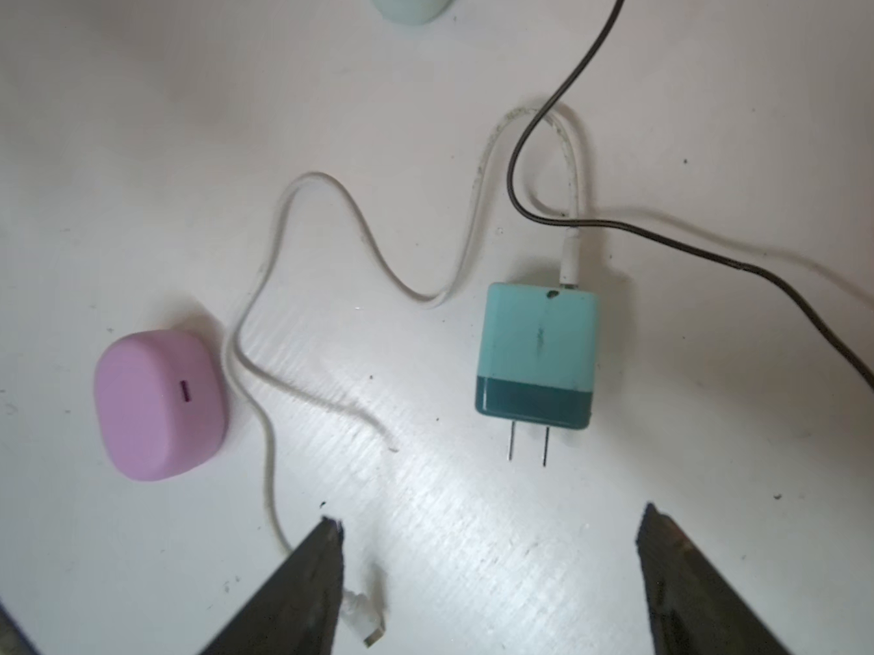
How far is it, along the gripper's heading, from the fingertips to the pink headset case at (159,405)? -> 77 millimetres.
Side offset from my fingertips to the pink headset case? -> Left: 135 millimetres.
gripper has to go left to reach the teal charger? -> No.
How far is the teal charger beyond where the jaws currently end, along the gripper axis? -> 66 millimetres.
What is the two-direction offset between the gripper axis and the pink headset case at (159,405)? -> Left: 135 millimetres / down: 28 millimetres.
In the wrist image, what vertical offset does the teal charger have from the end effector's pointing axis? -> Up: 3 millimetres.
